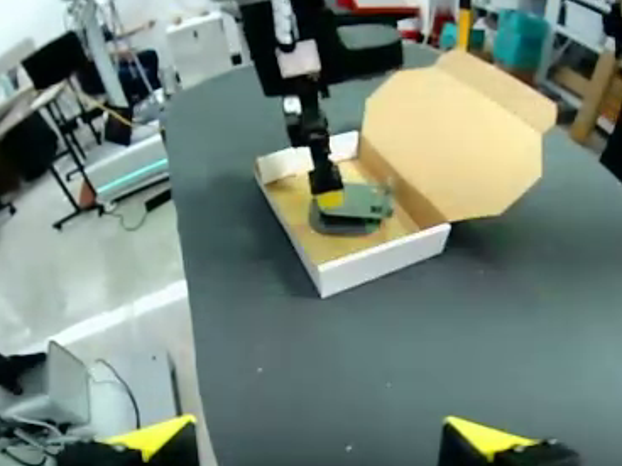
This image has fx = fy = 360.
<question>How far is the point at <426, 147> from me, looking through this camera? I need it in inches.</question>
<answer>About 15.1 in</answer>
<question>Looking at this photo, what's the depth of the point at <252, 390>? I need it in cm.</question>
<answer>About 27.7 cm</answer>
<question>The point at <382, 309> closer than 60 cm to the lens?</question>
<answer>Yes</answer>
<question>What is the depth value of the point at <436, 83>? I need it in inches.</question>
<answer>About 16.0 in</answer>
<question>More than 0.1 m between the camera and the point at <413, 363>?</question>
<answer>Yes</answer>
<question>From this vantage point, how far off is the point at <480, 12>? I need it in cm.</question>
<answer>About 263.9 cm</answer>
